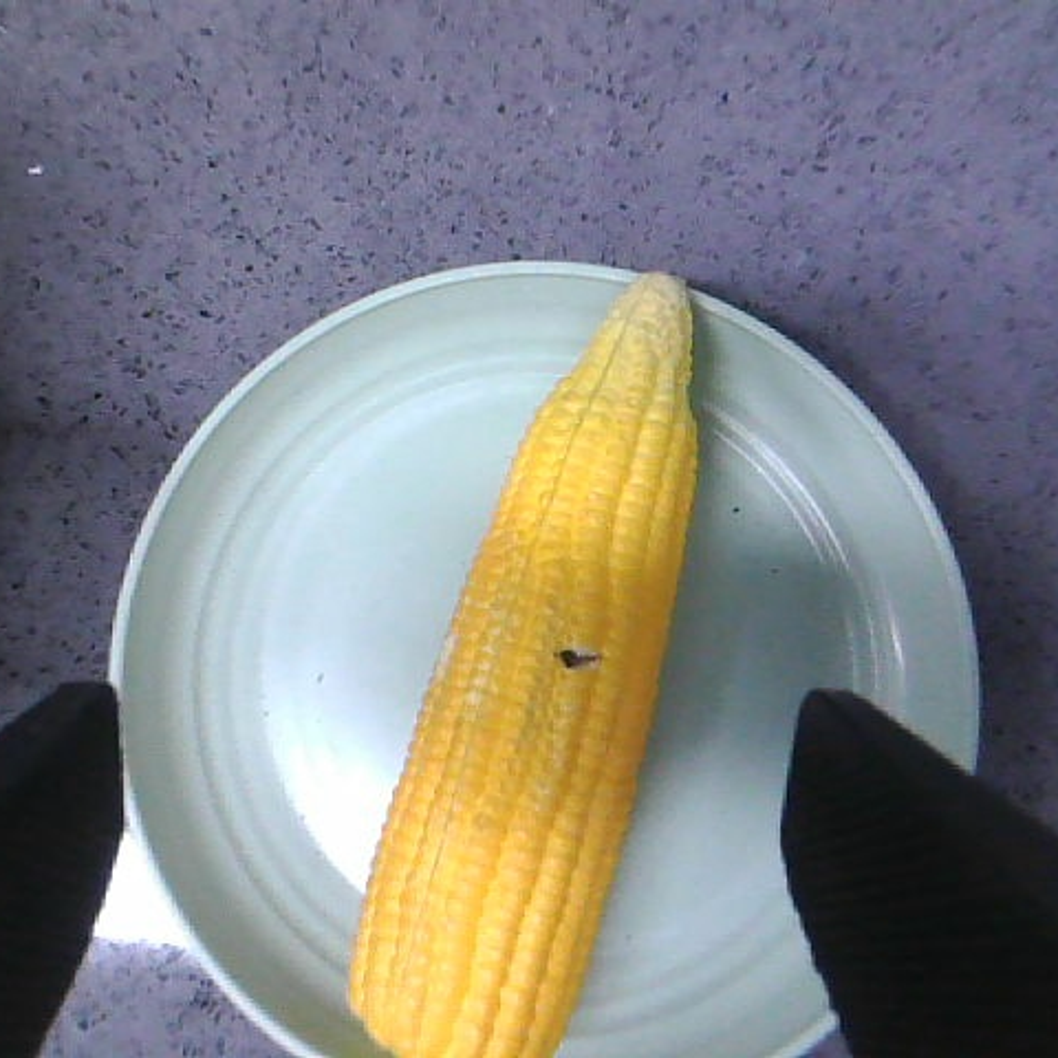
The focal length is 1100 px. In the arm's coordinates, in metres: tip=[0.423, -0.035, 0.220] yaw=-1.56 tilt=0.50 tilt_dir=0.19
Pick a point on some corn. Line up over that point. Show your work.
Corn: at (516, 792)
Going straight down, the gripper lands at: (504, 704)
Gap right in the picture ≈ 0.003 m
Gap up in the picture ≈ -0.017 m
Picture right, in the arm's axes = (cos(yaw), sin(yaw)) = (cos(-1.56), sin(-1.56)) = (0.011, -1.000)
Picture up, in the arm's axes = (-sin(yaw), cos(yaw)) = (1.000, 0.011)
Move = gap right × picture right + gap up × picture up = 0.003 × (0.011, -1.000) + (-0.017) × (1.000, 0.011) = (-0.017, -0.003) m
Goal = tip + move = (0.423, -0.035) + (-0.017, -0.003) = (0.406, -0.038) m
Length of the move = √((-0.017)² + (-0.003)²) = 0.017 m
Lined up already (within 0.02 m)? 0.017 < 0.02, so yes
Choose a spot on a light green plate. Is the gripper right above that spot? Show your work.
Light green plate: at (305, 545)
Going straight down, the gripper lands at: (504, 704)
Gap right in the picture ≈ -0.052 m
Gap up in the picture ≈ 0.036 m
Picture right, in the arm's axes = (cos(yaw), sin(yaw)) = (cos(-1.56), sin(-1.56)) = (0.011, -1.000)
Picture up, in the arm's axes = (-sin(yaw), cos(yaw)) = (1.000, 0.011)
Move = gap right × picture right + gap up × picture up = -0.052 × (0.011, -1.000) + 0.036 × (1.000, 0.011) = (0.035, 0.052) m
Goal = tip + move = (0.423, -0.035) + (0.035, 0.052) = (0.458, 0.017) m
Length of the move = √(0.035² + 0.052²) = 0.063 m
Lined up (within 0.02 m)? 0.063 ≥ 0.02, so no
